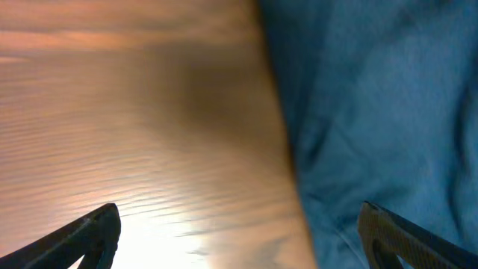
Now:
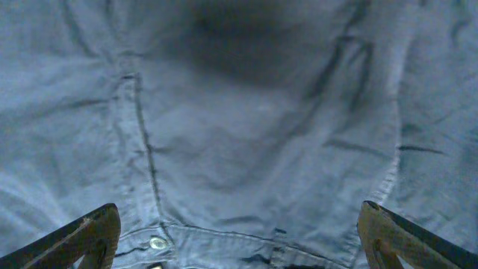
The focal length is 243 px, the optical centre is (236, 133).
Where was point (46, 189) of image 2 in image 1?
out of view
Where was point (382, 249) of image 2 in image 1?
on the gripper
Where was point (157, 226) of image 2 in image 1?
hidden
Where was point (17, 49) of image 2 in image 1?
out of view
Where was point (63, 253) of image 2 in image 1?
on the gripper
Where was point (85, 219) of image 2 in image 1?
on the gripper
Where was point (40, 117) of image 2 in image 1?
out of view
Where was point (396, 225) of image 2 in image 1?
on the gripper
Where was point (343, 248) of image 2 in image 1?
out of view
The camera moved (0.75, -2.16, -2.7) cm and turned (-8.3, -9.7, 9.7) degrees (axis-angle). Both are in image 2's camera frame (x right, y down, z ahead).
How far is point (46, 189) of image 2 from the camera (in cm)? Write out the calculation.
Match in image 1: out of view, so can't triangulate
Depth ≈ 23.6 cm
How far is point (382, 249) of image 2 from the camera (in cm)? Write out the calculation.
Match in image 1: it moves with the camera, so can't triangulate
Depth ≈ 7.7 cm
